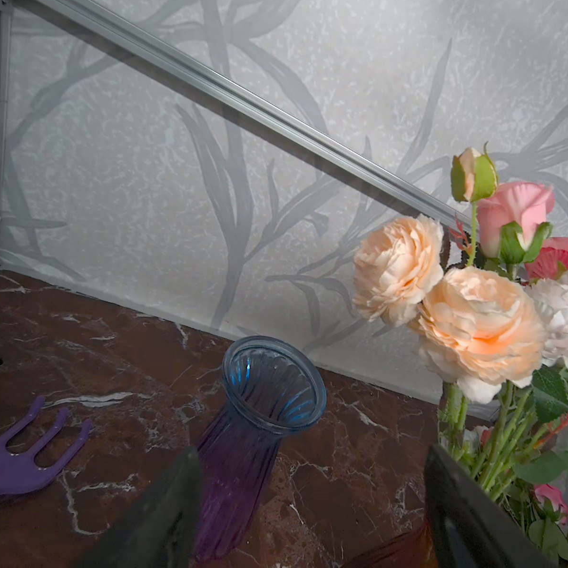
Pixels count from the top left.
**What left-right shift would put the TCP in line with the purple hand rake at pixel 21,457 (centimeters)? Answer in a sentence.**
Centering the tool tip on the purple hand rake at pixel 21,457 calls for a sideways translation of 30.6 cm to the left.

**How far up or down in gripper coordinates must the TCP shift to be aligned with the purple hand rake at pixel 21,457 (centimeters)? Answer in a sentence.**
The gripper's vertical error to the purple hand rake at pixel 21,457, expressed in its own frame, is 21.9 cm down.

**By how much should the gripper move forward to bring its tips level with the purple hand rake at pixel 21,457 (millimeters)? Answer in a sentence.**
Along the tool axis, the purple hand rake at pixel 21,457 sits beyond the tool tip by 159 mm.

